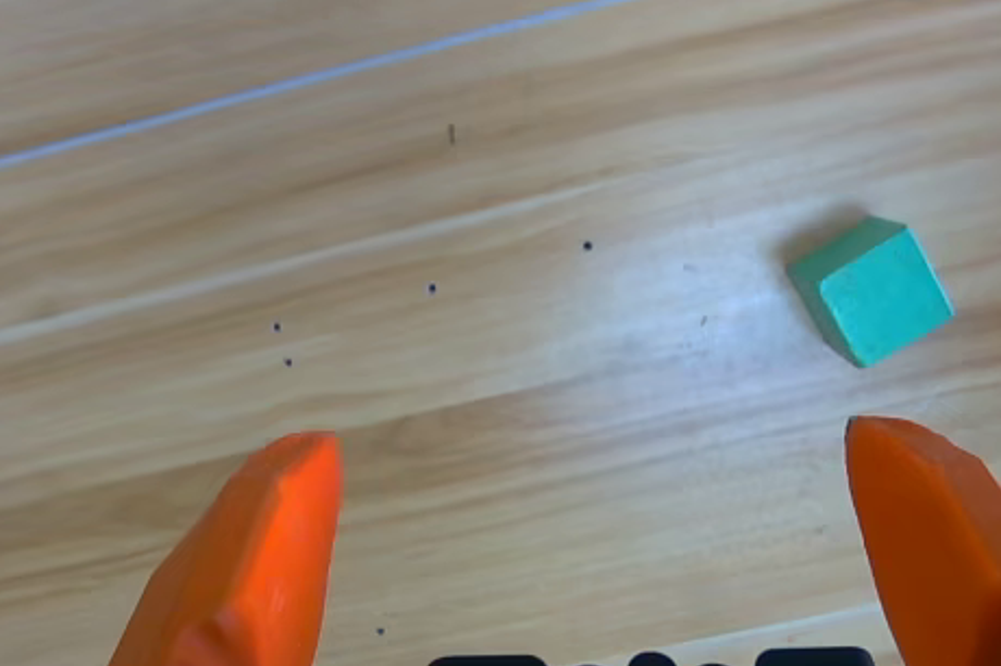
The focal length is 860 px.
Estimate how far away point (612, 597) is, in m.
0.405
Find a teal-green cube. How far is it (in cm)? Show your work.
Pixel: (871, 288)
Edge pixels: (840, 236), (904, 347)
Size in pixels = √((904 - 840)² + (347 - 236)²) = 128 px
True size ≈ 5.1 cm
Depth = focal length · true size / size in pixels = 860 · 5.1 / 128 = 34.3 cm
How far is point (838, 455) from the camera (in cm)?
38.2
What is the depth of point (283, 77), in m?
0.339
